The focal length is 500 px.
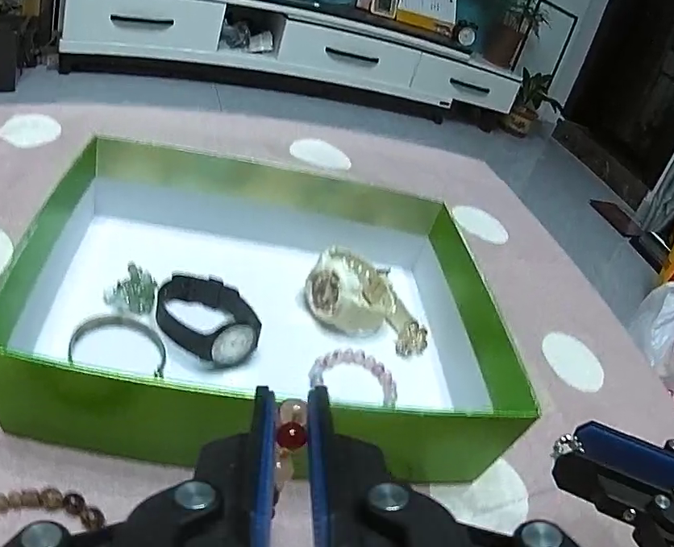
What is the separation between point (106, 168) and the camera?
33.1cm

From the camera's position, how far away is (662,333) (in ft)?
2.925

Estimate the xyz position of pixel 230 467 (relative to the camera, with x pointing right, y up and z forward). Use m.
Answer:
(-0.020, -0.037, 0.088)

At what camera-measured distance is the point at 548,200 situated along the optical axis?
6.447 ft

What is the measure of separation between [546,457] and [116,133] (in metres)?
0.490

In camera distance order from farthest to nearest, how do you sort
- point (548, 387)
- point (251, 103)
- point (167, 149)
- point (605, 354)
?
point (251, 103), point (605, 354), point (548, 387), point (167, 149)

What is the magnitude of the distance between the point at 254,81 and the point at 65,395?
188.9 centimetres

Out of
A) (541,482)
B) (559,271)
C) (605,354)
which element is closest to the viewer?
(541,482)

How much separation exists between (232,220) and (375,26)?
5.703 ft

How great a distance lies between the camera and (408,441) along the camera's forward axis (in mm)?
231

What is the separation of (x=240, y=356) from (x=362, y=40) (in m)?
1.840

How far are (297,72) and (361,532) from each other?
1981 mm

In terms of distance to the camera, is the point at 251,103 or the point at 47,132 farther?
the point at 251,103

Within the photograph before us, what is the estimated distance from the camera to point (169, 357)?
11.04 inches

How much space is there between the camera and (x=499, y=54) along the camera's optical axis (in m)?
2.236

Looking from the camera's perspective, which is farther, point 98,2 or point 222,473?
point 98,2

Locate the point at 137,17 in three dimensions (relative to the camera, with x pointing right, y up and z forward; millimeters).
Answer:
(-697, 930, 1507)

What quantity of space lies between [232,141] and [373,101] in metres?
1.708

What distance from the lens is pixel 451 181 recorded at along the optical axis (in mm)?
617

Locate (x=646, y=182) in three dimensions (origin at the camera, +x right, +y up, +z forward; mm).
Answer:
(1699, 487, 2283)

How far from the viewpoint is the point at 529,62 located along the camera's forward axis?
2428 mm

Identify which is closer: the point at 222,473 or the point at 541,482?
the point at 222,473

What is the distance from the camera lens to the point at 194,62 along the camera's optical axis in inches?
67.42
